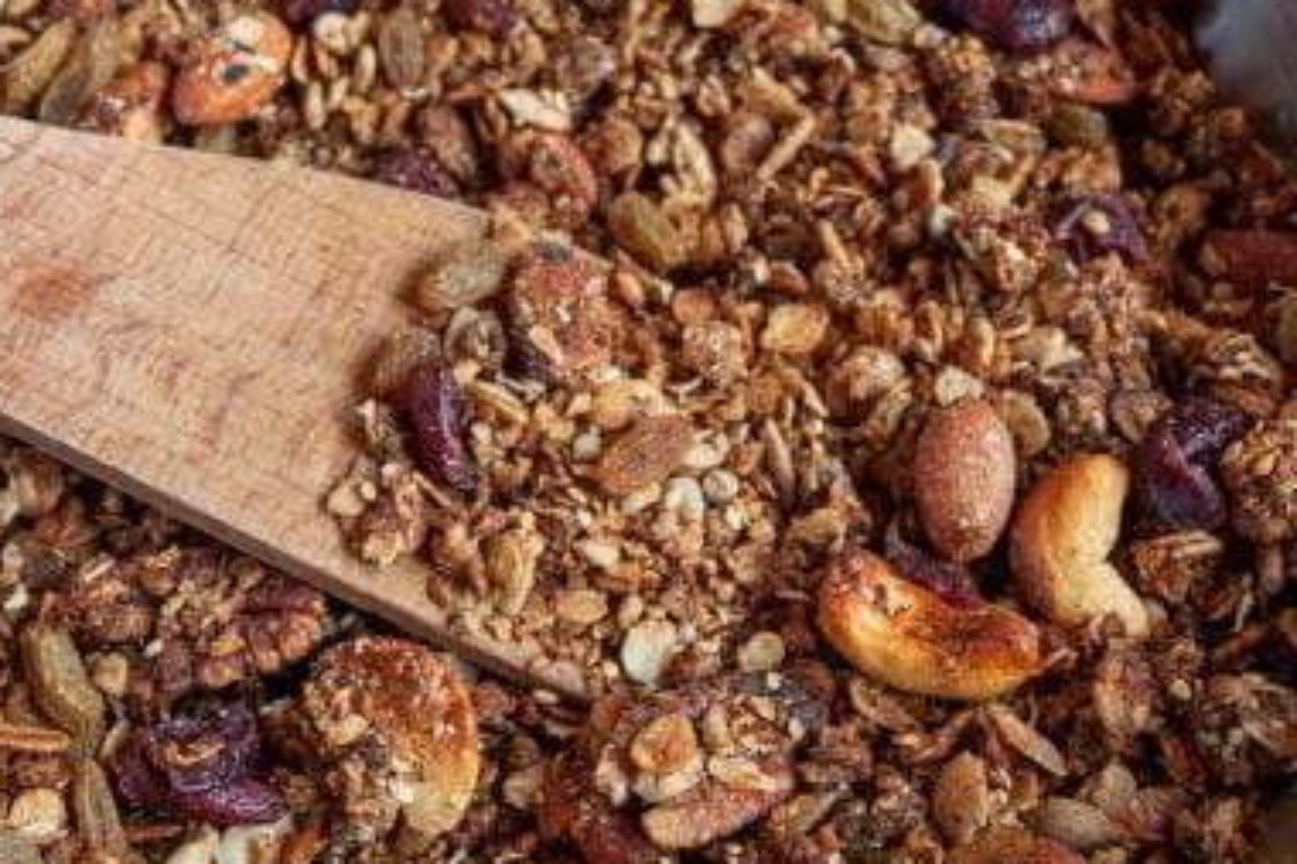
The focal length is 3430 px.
[request] The dried cranberry seen at x=199, y=770 is how far from the camera? (in centimeters)
[reply] 41.1 cm
[request] In this photo, does the cashew nut seen at x=923, y=633 lie less than 26 cm from the point the shot was taken from? Write 1 for yes and 0 for no.
[reply] 0
[request] How far off is the spot at pixel x=1141, y=206 from whoever took this picture? (in centimeters)
[reply] 45.7 cm
[request] How far away from the viewer does the spot at pixel x=1063, y=671 sit? (in centimeters)
[reply] 41.4 cm
[request] How far are the dried cranberry seen at x=199, y=770 and the cashew nut seen at x=923, y=633 from each other? (in centimeters)
[reply] 8.8 cm
[request] Give the depth of the spot at pixel x=438, y=394 relative to the camera. (in centimeters)
[reply] 42.4 cm
